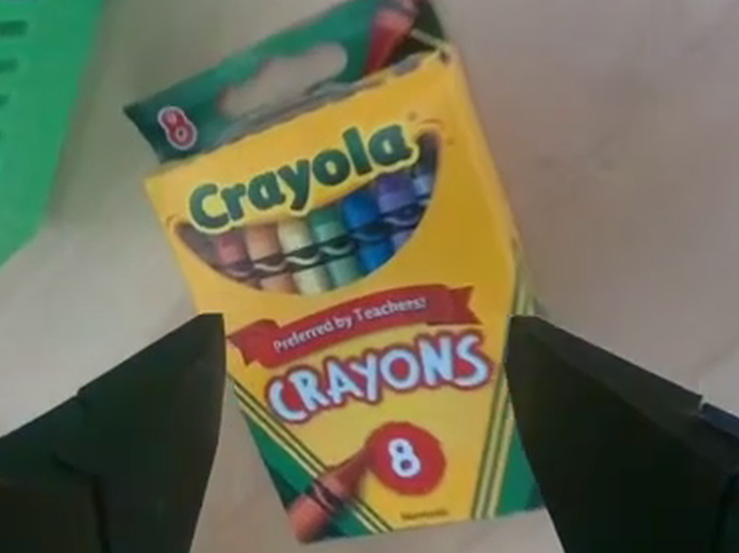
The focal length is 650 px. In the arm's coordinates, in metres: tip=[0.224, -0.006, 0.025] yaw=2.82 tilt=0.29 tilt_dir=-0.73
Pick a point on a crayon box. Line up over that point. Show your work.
Crayon box: pixel (327, 193)
Spot straight below the gripper: (387, 295)
Offset right in the picture ≈ -0.013 m
Offset up in the picture ≈ 0.021 m
Picture right, in the arm's axes = (cos(yaw), sin(yaw)) = (cos(2.82), sin(2.82)) = (-0.949, 0.316)
Picture up, in the arm's axes = (-sin(yaw), cos(yaw)) = (-0.316, -0.949)
Move = offset right × picture right + offset up × picture up = -0.013 × (-0.949, 0.316) + 0.021 × (-0.316, -0.949) = (0.006, -0.024) m
Goal = tip + move = (0.224, -0.006) + (0.006, -0.024) = (0.230, -0.030) m
Length of the move = √(0.006² + (-0.024)²) = 0.025 m
Lined up before moving (within 0.02 m)? 0.025 ≥ 0.02, so no
